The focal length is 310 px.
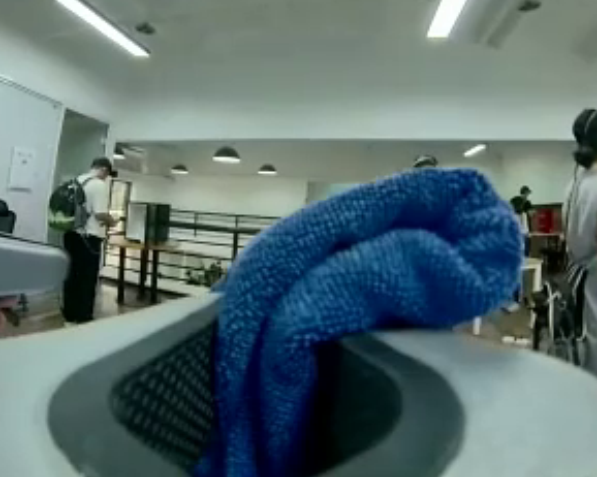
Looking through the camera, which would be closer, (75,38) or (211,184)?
(75,38)

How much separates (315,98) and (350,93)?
437 millimetres

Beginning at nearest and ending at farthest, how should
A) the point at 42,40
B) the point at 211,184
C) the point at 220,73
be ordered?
the point at 42,40
the point at 220,73
the point at 211,184

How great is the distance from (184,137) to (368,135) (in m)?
2.387

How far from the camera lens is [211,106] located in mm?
3686

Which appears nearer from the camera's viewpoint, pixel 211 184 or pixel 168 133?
pixel 168 133

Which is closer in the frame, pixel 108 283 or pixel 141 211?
pixel 141 211

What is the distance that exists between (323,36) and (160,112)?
8.155ft

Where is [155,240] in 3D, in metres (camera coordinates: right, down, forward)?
(-1.574, 0.082, 3.336)

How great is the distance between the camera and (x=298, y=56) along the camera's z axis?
344.1 centimetres

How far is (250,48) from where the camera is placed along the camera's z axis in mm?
3485

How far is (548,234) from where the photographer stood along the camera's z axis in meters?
5.515

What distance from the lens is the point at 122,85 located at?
3797 millimetres

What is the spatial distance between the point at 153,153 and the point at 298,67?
283.0 centimetres

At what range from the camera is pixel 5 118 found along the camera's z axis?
7.336 feet

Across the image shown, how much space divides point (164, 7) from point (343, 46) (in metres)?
2.369

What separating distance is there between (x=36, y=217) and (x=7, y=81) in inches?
61.76

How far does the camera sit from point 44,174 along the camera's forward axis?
290.2 centimetres

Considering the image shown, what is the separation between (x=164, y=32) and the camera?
334.4 centimetres

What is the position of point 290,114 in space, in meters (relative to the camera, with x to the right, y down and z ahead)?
(-0.084, -1.493, 3.588)

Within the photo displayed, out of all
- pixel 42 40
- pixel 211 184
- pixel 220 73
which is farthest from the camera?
pixel 211 184

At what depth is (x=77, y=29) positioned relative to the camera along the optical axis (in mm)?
2566

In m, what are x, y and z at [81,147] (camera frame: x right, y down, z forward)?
(-3.064, -1.113, 3.653)
